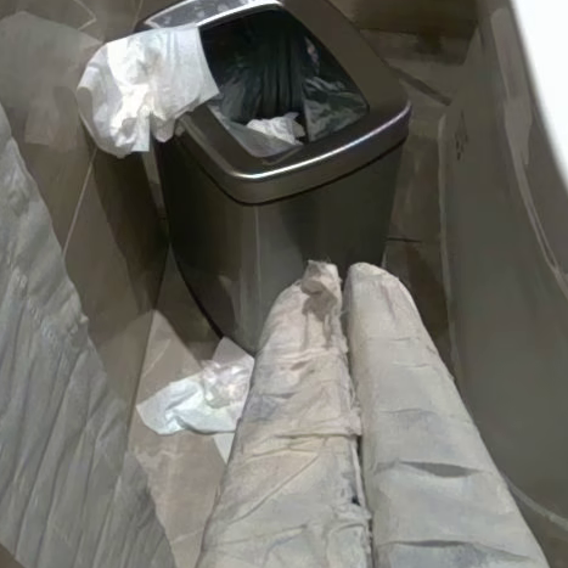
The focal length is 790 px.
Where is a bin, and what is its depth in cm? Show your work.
Position in the image: (276, 206)
Edge pixels: (161, 182), (406, 135)
Apparent span = sqrt((406 - 161)^2 + (182 - 135)^2) = 249 px
Physical span: about 20.8 cm
Depth = focal length * physical span / apparent span = 790 * 20.8 / 249 = 66.0 cm
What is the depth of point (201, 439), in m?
0.786
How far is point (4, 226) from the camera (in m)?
0.248
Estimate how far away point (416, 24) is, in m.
1.064
